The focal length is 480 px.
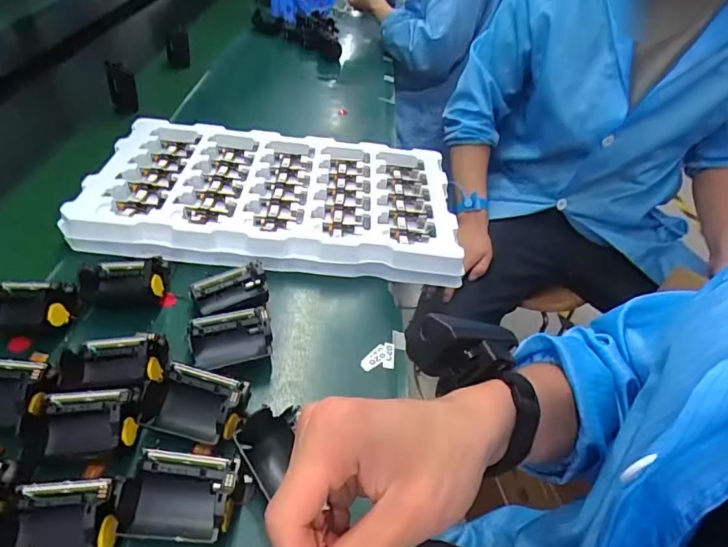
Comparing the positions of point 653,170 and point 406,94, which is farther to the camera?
point 406,94

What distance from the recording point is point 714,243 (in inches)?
32.05

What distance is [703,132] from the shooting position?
0.764 metres

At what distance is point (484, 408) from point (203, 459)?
0.657ft

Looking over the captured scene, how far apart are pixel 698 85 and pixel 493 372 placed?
65.4cm

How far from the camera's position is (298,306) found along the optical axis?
48.9 cm

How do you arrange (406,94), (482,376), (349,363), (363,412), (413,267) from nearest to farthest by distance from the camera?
(363,412) < (482,376) < (349,363) < (413,267) < (406,94)

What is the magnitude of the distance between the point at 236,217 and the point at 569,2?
0.585 meters

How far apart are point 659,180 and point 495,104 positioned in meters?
0.323

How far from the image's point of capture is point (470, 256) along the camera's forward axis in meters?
0.833

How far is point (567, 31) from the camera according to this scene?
714mm

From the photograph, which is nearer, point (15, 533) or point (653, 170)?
point (15, 533)

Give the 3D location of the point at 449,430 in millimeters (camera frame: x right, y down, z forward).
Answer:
(42, 76, 231)

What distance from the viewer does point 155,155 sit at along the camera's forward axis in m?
0.624

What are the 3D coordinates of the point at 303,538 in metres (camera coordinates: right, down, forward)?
(-0.025, 0.110, 0.198)

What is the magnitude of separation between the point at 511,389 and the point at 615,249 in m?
0.699

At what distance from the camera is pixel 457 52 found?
95.3 centimetres

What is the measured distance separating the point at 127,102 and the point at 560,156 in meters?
0.763

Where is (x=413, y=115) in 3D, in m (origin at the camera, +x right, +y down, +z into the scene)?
(0.120, -0.381, 1.150)

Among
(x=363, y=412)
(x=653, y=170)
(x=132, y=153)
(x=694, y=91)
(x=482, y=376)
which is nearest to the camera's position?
(x=363, y=412)

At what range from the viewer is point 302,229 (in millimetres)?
527

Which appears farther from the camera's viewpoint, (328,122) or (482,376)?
(328,122)

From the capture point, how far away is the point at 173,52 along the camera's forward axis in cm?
97.3
